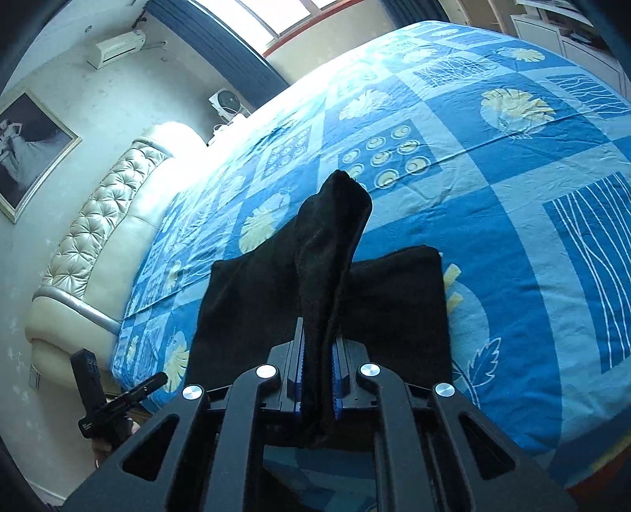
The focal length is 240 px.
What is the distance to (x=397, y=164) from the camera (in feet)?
0.96

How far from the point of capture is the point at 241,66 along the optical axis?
2060 millimetres

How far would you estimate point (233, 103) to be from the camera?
2.24m

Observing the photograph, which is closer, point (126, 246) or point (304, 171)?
point (304, 171)

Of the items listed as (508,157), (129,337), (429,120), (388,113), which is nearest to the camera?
(508,157)

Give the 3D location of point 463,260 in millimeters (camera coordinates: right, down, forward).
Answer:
(126, -2, 184)

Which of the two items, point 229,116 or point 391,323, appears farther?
point 229,116

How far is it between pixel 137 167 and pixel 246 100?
1909 mm

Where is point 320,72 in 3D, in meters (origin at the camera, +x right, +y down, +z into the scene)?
(0.005, -1.022, 0.989)

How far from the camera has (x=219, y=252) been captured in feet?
1.60

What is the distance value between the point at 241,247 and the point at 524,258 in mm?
426

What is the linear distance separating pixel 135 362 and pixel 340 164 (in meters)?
0.82

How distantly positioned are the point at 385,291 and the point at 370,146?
0.896 ft

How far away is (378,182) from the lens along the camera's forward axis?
11.72 inches

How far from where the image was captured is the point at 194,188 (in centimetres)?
115.8

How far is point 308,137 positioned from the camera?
0.53 meters

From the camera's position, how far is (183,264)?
0.63m
